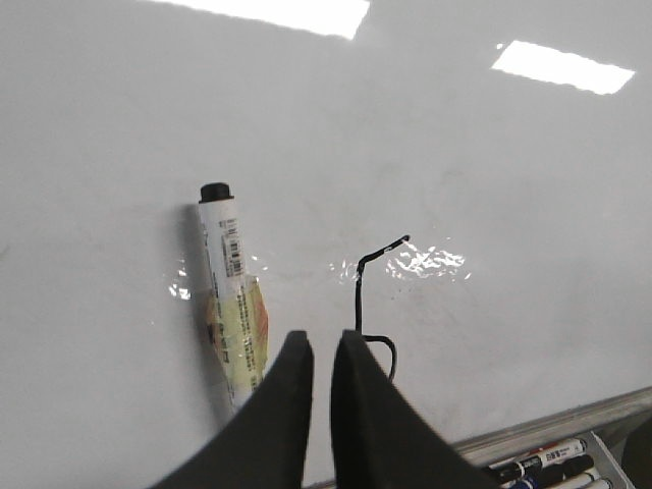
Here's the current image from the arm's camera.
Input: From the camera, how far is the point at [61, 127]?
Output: That's 197mm.
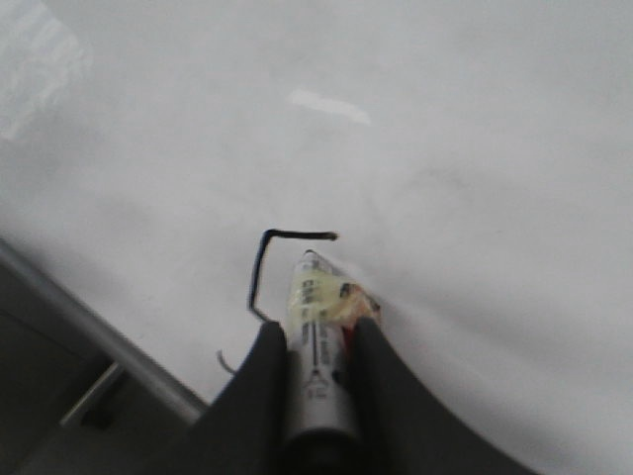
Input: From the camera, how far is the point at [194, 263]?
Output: That's 261mm.
